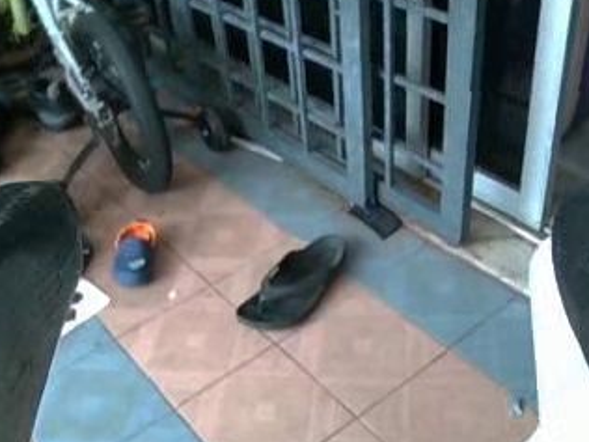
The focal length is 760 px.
distance the point at (252,433) and the point at (69,36)
In m, please. Digits only.
0.8

Roughly how far is the point at (403,265) from the point at (315,90) in the actual scene in m? Digits only.
0.4

What is the depth value of the point at (481,96) in m? Digits only.
1.2

Say the depth of the point at (438,377). In m, please. Digits only.
1.1

Q: distance between the point at (481,96) and the point at (384,245) in m? Digits only.
0.3

Tell me the distance from the camera to the point at (384,245). In m, please. Digits only.
1.3

Estimate the distance between the camera and the point at (315,90). In m, please. Digits only.
1.4

What depth does the camera see the point at (69,36) at in m? Digits only.
1.4

